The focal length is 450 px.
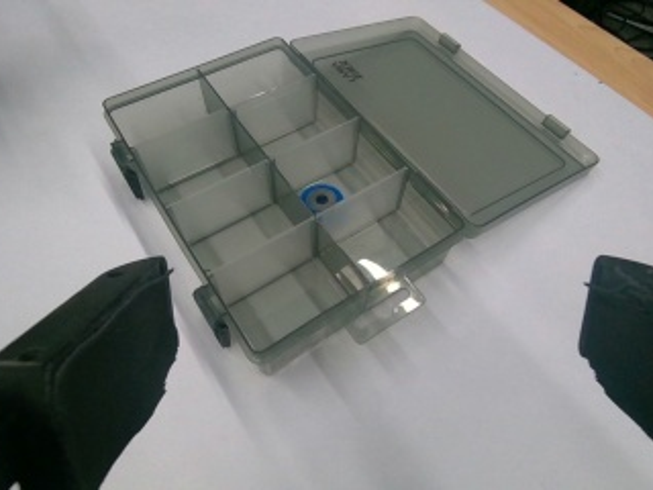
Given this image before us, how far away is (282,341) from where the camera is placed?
7.89 inches

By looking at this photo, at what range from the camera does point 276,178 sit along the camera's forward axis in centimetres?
26.3

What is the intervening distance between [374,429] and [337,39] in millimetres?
302

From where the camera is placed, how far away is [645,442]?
221 mm

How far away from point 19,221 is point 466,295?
10.99 inches

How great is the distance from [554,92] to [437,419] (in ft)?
0.933

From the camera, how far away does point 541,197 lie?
297 millimetres

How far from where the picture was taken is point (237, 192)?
0.854 feet

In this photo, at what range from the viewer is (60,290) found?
0.838 ft

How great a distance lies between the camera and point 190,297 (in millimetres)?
256

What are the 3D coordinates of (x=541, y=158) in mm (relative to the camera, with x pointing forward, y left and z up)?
(312, -154, 62)

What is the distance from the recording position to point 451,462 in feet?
0.704

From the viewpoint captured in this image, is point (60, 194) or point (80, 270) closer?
point (80, 270)

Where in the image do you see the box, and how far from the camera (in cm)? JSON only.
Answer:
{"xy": [282, 205], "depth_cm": 28.0}

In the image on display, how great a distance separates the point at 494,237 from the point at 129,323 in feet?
0.833

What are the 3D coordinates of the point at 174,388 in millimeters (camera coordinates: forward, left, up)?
(229, 78, -74)

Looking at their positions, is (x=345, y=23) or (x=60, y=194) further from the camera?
(x=345, y=23)

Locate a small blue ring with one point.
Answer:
(319,197)

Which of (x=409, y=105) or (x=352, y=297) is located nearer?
(x=352, y=297)
